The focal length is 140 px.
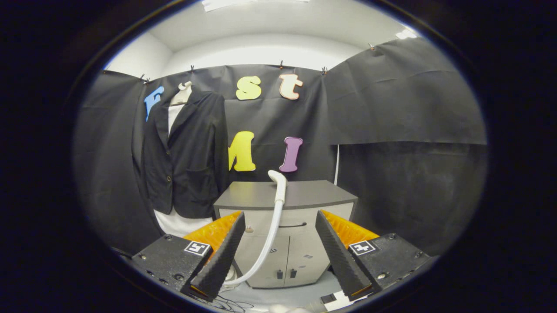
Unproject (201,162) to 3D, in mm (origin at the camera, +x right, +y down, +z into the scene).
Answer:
(-302, 1, 475)

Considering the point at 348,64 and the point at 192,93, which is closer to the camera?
the point at 192,93

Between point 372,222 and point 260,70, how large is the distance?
4.807 ft

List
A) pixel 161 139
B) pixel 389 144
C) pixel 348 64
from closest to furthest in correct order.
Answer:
pixel 161 139 < pixel 389 144 < pixel 348 64

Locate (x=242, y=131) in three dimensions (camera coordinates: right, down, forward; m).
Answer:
(-0.269, -0.238, 0.917)

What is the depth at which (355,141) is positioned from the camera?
76.7 centimetres

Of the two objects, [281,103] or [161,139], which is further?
[281,103]

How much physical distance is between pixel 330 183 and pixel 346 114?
20.56 inches

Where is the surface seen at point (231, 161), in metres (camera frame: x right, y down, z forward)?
(-0.341, -0.002, 0.918)

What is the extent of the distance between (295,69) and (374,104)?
0.746 meters

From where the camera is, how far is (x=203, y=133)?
47.5 centimetres

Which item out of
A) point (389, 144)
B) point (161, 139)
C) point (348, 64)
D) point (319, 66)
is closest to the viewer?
point (161, 139)

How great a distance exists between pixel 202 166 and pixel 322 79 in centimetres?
116.9

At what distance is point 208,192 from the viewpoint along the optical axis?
48.3 cm

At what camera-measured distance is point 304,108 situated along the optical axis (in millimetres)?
998

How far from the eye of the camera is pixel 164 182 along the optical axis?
0.436 m

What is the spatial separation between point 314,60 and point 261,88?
630 millimetres

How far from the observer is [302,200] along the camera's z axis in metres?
0.500

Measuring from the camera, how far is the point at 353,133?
30.86 inches

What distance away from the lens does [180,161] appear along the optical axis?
454 millimetres

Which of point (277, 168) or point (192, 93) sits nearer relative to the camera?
point (192, 93)

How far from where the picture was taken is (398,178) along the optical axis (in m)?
0.531

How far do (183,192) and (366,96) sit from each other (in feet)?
3.478
